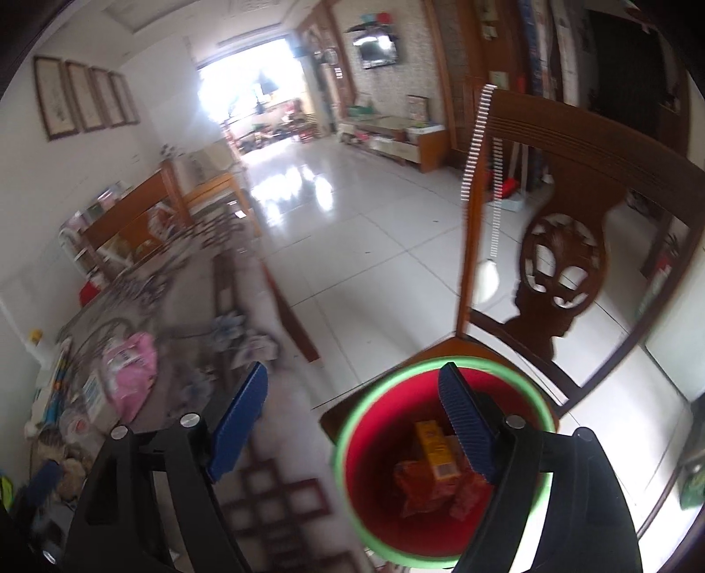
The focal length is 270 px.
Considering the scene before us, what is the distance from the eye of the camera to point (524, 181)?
1.467m

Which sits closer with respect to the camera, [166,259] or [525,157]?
[166,259]

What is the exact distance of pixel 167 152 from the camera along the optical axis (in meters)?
2.502

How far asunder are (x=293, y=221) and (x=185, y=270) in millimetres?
1715

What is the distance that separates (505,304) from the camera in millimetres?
1112

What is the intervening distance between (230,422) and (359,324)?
3.807ft

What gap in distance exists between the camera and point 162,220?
649 mm

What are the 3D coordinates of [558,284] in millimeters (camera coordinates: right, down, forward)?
(332, -22, 345)

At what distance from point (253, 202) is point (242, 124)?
8.985 feet

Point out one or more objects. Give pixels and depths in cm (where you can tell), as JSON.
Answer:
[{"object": "red bucket", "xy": [375, 485]}, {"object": "carved wooden chair", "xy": [560, 265], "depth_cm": 33.0}, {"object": "yellow drink carton", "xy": [436, 450], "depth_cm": 33.5}, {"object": "beaded cord", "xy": [474, 141]}]

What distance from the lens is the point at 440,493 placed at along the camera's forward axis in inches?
11.52

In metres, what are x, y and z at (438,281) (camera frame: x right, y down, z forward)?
(0.425, -0.080, 1.300)

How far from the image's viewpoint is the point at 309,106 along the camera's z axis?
12.795 feet

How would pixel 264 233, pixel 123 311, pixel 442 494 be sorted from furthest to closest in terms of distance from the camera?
pixel 264 233, pixel 123 311, pixel 442 494

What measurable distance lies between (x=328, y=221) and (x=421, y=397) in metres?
1.780

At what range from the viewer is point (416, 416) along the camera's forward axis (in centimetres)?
36.5

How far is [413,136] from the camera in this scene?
2057 mm

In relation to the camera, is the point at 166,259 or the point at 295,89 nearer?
the point at 166,259
